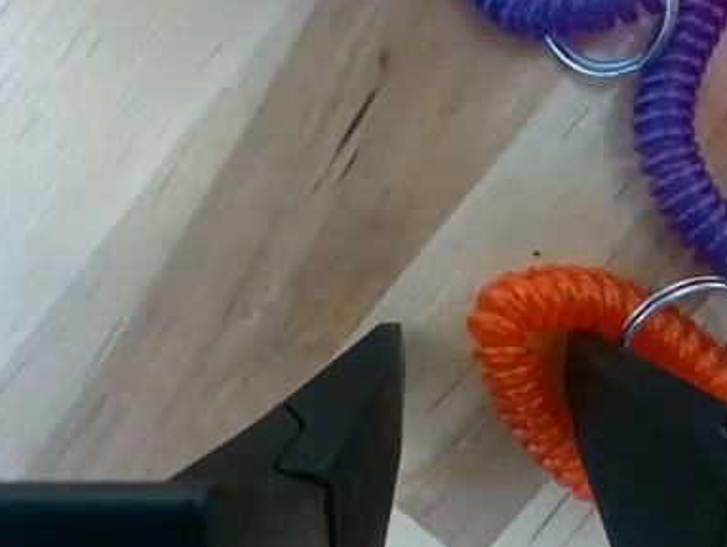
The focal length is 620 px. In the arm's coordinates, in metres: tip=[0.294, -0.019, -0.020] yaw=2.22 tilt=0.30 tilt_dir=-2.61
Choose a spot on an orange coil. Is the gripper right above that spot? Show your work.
Orange coil: at (549, 302)
Spot straight below the gripper: (481, 360)
Offset right in the image: about 0.007 m
Offset up in the image: about 0.014 m
Image right, in the arm's axes = (cos(yaw), sin(yaw)) = (cos(2.22), sin(2.22)) = (-0.605, 0.797)
Image up, in the arm's axes = (-sin(yaw), cos(yaw)) = (-0.797, -0.605)
Move = offset right * image right + offset up * image up = 0.007 * (-0.605, 0.797) + 0.014 * (-0.797, -0.605) = (-0.015, -0.003) m
Target = tip + move = (0.294, -0.019) + (-0.015, -0.003) = (0.279, -0.022) m
Distance to move = sqrt((-0.015)^2 + (-0.003)^2) = 0.015 m
Lined up (within 0.02 m)? 0.015 < 0.02, so yes
